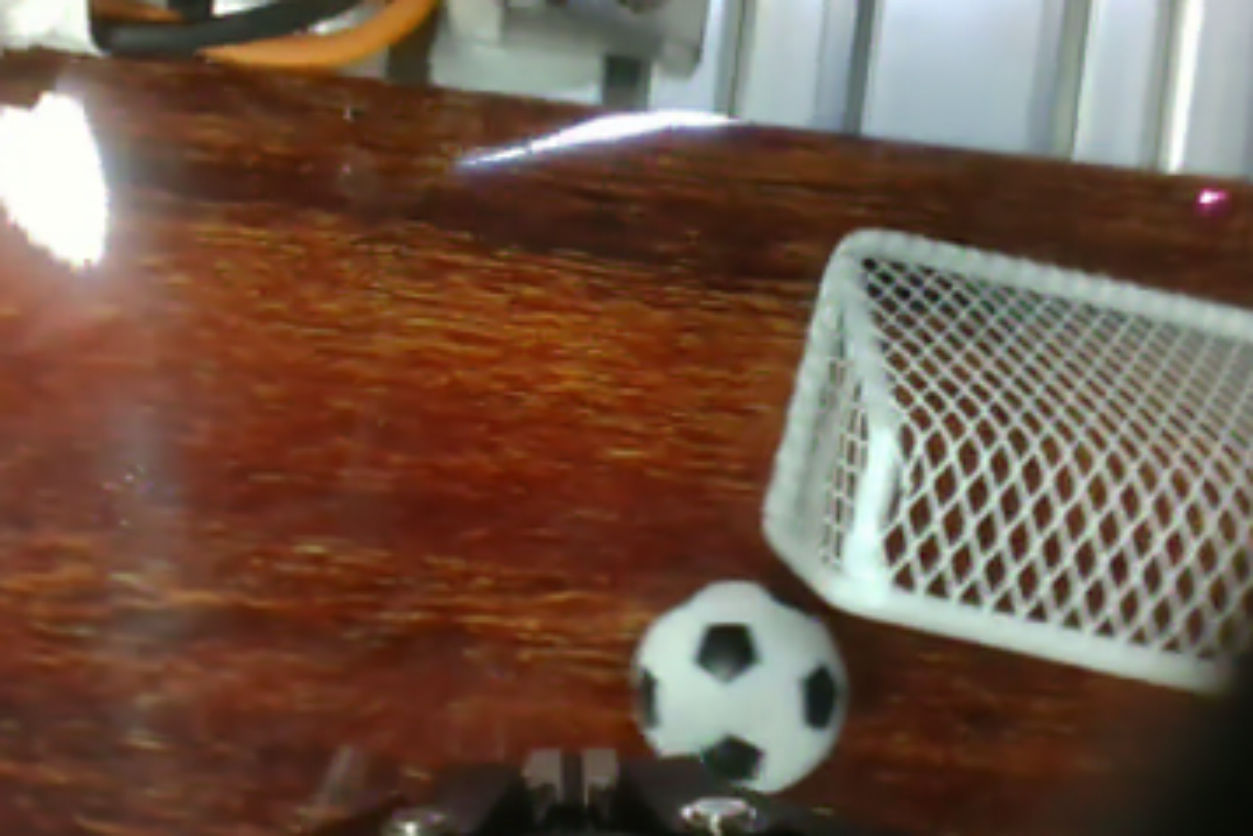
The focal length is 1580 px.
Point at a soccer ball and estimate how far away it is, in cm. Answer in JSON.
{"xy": [740, 669], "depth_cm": 25.4}
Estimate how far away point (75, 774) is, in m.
0.28
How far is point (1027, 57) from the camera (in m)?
0.29
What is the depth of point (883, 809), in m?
0.29
